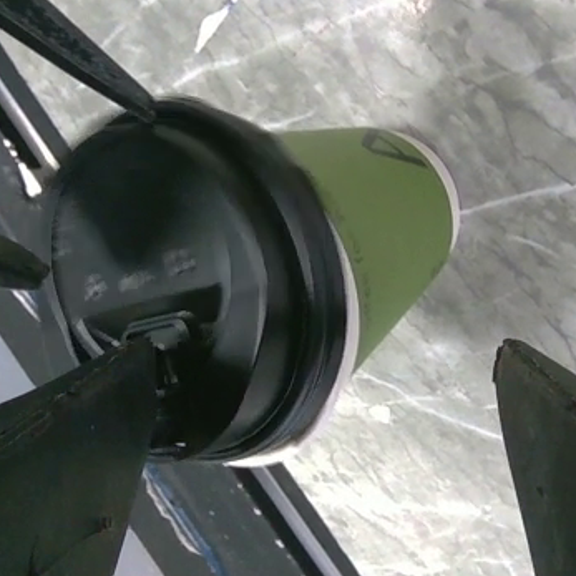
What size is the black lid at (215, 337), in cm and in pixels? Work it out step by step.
Physical span ≈ 7.8 cm
Edge pixels: (144, 124), (255, 454)
Span in the image = √((255 - 144)² + (454 - 124)²) = 348 px
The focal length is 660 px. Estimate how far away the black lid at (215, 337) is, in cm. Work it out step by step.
Depth = focal length · physical span / span in the image = 660 · 7.8 / 348 = 14.8 cm
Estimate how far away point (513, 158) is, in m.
0.22
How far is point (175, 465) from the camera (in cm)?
37.3
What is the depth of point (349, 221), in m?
0.15
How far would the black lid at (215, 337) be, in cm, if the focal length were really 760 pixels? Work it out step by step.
Depth = focal length · physical span / span in the image = 760 · 7.8 / 348 = 17.0 cm
